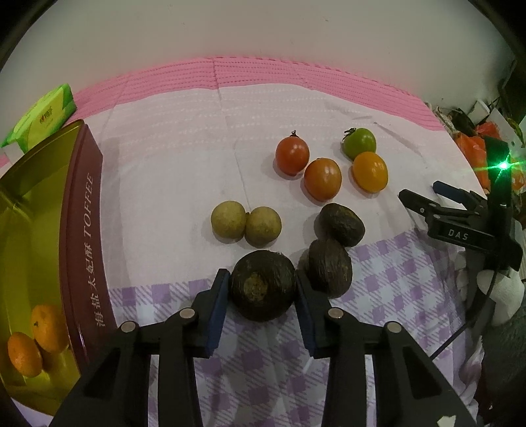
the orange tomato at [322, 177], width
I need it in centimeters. roughly 3.2 centimeters
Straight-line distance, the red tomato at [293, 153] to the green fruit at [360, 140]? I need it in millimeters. roughly 83 millimeters
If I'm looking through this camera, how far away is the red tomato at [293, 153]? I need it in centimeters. Depth: 15.4 centimeters.
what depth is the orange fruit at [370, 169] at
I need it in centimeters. Around 16.1 centimeters.
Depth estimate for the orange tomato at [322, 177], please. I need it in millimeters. Approximately 146 millimeters.
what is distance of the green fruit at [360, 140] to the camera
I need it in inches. Roughly 6.9 inches.
